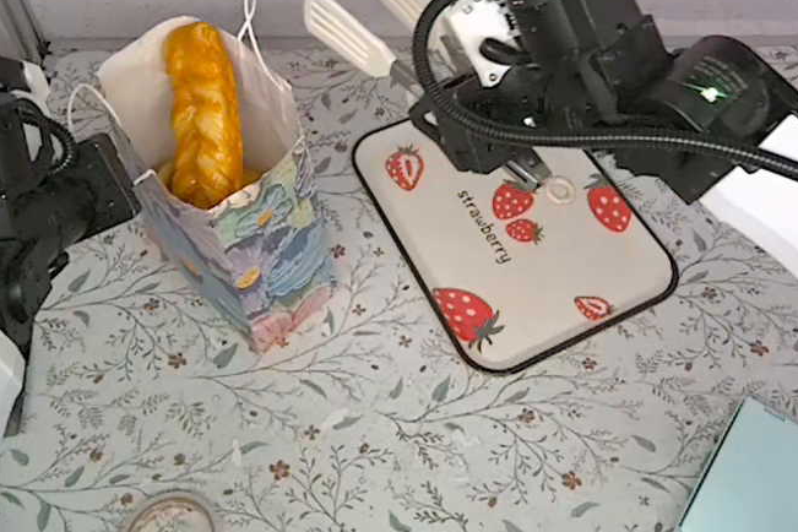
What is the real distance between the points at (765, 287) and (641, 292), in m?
0.14
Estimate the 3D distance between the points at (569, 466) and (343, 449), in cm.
22.0
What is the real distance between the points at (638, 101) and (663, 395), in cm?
53.7
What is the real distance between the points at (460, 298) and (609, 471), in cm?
23.2
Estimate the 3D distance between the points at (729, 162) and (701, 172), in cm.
2.4
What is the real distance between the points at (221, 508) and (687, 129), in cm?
61.5
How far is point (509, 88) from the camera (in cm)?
61.1
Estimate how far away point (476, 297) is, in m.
0.99
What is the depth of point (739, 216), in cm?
49.2
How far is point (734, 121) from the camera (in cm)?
47.8
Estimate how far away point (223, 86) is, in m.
0.85
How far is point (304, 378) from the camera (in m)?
0.94
